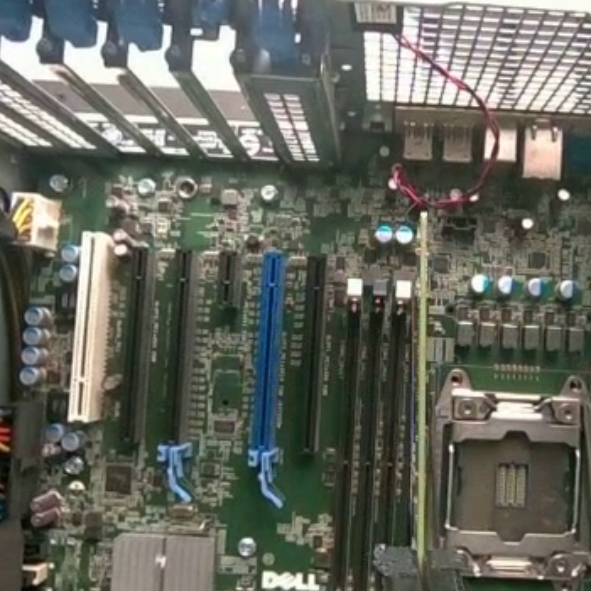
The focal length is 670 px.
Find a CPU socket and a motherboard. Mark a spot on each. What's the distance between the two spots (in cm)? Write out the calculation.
CPU socket: pixel (514, 500), depth ≈ 30.6 cm
Motherboard: pixel (262, 409), depth ≈ 30.3 cm
Offset in the image plane ≈ 12.3 cm
Depth offset = 30.6 − 30.3 = 0.3 cm
Distance = √(offset in the image plane² + depth offset²) = √(12.3² + 0.3²) = 12.3 cm
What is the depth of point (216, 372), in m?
0.31
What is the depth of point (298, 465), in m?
0.31
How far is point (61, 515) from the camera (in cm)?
30.4
